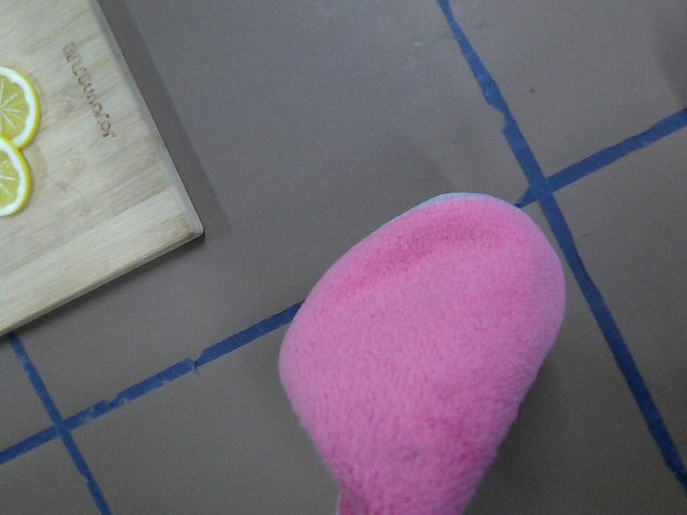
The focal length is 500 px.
The range from the camera to point (627, 470) is 0.32 m.
Straight-line distance, point (596, 21) to point (210, 118): 0.25 m.
Seen from the camera, point (139, 280) lies at a depth of 0.37 m.
From point (139, 280) to point (588, 350) it is 0.32 m.
